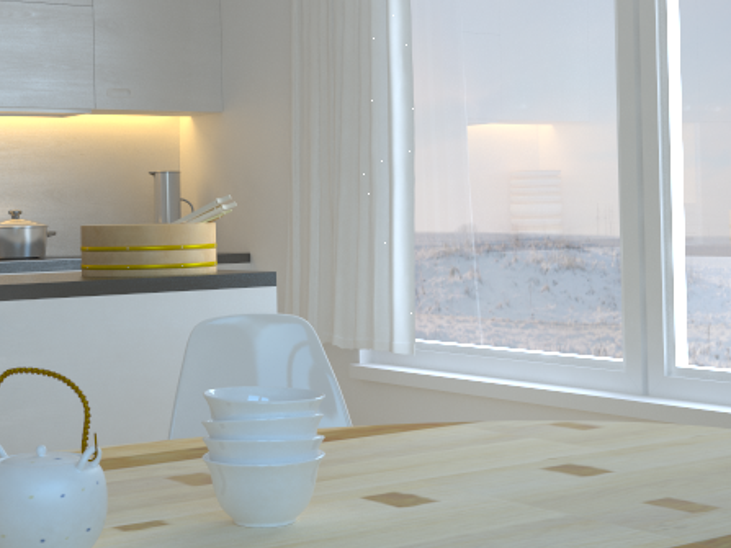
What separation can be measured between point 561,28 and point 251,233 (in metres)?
1.88

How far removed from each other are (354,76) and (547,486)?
3.39m

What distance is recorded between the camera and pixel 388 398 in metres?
5.29

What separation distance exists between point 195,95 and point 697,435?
4.00m

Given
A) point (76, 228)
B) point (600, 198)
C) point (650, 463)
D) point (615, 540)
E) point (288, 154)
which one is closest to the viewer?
point (615, 540)

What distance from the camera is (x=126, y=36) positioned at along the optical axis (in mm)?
5875

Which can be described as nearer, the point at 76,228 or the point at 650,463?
the point at 650,463

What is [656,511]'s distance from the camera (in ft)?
6.00

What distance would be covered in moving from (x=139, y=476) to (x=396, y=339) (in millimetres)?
2975

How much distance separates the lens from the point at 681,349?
14.0 ft

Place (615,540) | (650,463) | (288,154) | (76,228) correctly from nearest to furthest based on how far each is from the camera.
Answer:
(615,540)
(650,463)
(288,154)
(76,228)

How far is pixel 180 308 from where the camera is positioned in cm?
379

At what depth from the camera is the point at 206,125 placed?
6.27 metres

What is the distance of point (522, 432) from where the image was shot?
248 cm

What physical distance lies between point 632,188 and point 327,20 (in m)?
1.54

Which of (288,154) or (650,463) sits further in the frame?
(288,154)

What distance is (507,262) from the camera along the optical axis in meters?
4.87

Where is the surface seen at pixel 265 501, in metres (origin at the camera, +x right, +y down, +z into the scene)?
(-0.12, 0.27, 1.74)

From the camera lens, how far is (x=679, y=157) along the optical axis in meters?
4.25

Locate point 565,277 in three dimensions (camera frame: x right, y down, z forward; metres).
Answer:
(0.64, 0.01, 4.66)

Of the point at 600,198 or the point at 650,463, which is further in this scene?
the point at 600,198

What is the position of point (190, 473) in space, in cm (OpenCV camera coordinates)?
(-26, 29, 214)

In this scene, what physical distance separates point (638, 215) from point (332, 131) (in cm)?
141
